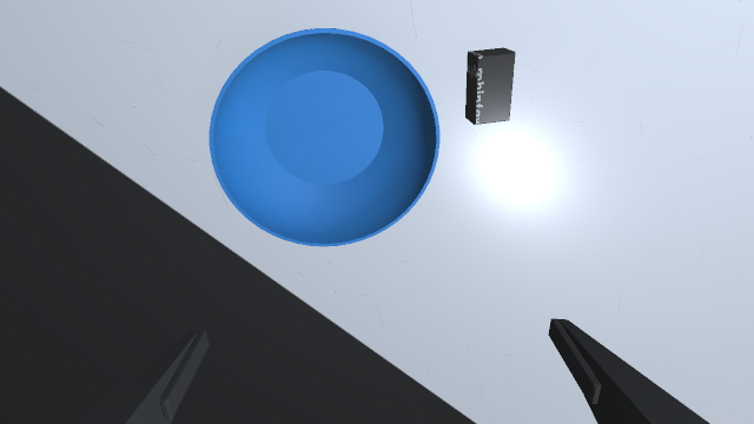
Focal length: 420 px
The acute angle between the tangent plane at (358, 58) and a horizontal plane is 45 deg.
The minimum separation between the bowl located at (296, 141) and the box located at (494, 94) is 4.2 cm.
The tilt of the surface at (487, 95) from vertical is 90 deg.
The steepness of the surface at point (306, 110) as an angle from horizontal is 0 deg.
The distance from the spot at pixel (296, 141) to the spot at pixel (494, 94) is 15.1 cm.
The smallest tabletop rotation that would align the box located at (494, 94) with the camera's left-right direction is 86 deg.
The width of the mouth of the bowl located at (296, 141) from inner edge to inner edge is 14.7 cm.
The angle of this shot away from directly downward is 31 deg.
